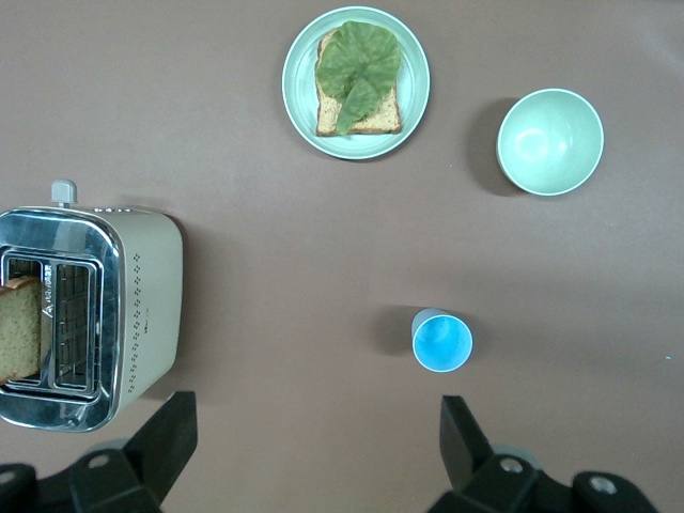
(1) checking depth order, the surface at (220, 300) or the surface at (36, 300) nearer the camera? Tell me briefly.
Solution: Closer: the surface at (36, 300)
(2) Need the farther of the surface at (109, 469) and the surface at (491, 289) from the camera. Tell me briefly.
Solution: The farther one is the surface at (491, 289).
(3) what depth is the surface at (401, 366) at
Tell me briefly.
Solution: 0.627 metres, roughly.
